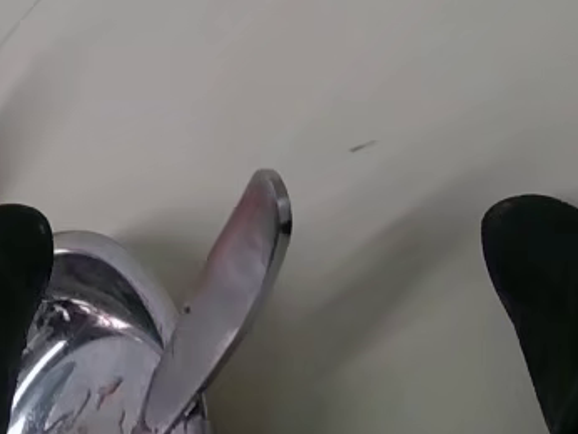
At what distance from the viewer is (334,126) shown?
154mm

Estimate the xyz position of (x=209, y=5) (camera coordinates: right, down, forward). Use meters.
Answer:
(-0.025, -0.068, 0.208)

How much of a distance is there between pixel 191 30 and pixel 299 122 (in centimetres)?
7.0

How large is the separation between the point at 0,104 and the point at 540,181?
0.256m

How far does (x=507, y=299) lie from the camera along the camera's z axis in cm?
9.8

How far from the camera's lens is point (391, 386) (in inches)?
4.68

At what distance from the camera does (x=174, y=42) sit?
0.702 feet

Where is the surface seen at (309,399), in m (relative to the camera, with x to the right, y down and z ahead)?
(0.004, 0.035, 0.129)

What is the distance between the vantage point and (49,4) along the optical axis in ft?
0.987

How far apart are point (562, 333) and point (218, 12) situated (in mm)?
153

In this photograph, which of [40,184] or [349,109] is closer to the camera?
[349,109]

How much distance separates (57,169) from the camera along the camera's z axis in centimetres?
23.5

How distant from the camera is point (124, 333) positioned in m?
0.151

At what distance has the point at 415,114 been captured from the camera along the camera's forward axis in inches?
5.54

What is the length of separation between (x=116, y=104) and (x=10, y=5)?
0.534ft

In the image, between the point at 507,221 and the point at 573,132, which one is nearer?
the point at 507,221

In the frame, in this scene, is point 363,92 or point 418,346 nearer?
point 418,346

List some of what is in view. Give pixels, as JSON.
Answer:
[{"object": "spoon", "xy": [206, 329]}]
